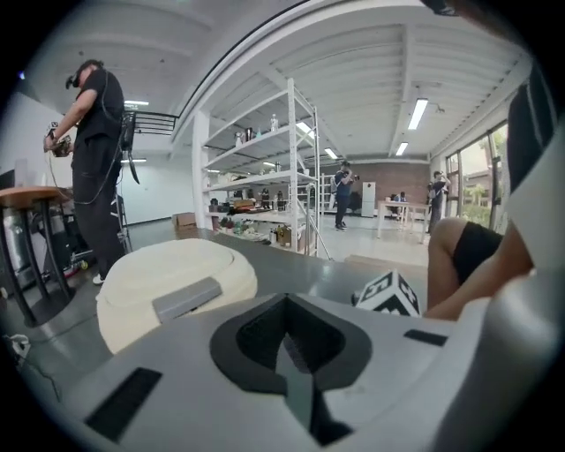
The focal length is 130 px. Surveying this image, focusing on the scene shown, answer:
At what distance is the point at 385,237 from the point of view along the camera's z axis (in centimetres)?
271.4

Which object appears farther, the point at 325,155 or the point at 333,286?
the point at 325,155

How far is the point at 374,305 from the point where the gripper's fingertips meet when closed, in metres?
0.102

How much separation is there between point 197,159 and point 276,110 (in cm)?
170.5

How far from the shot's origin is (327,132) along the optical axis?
334.3 cm

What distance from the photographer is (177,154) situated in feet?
12.186

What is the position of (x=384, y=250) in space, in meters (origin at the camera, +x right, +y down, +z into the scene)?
(1.790, 0.414, 2.052)

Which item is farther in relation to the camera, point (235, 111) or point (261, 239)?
point (235, 111)

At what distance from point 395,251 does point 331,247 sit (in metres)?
1.198

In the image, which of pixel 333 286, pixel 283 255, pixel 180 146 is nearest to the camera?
pixel 333 286

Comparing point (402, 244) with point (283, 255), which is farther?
point (402, 244)

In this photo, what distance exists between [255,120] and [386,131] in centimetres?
402.3

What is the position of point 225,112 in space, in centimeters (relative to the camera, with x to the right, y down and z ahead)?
(-135.1, -263.4, 234.8)

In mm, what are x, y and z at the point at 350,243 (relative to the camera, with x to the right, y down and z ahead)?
(1295, 317, 2480)

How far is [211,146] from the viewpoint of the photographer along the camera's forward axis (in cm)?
211.0

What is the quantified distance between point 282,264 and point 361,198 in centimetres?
579.8

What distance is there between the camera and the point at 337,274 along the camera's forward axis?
2.663ft

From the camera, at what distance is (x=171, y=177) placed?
4.105m

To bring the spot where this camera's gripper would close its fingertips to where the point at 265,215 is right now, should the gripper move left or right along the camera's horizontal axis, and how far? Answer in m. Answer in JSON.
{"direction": "left", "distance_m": 0.220}

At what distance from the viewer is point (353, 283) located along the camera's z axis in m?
0.697

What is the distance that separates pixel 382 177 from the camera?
4864 mm

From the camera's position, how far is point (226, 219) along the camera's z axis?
8.141ft

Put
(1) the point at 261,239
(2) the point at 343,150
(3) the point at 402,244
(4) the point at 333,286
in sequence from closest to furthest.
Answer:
(4) the point at 333,286 < (1) the point at 261,239 < (3) the point at 402,244 < (2) the point at 343,150

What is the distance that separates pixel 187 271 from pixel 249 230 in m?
2.156

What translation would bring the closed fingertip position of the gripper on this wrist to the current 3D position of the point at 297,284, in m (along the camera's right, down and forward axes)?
(0.069, 0.279, 0.624)

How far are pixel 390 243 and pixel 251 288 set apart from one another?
10.282ft

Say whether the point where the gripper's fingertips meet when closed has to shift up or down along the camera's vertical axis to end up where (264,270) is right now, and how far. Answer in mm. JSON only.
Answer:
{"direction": "down", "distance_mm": 250}
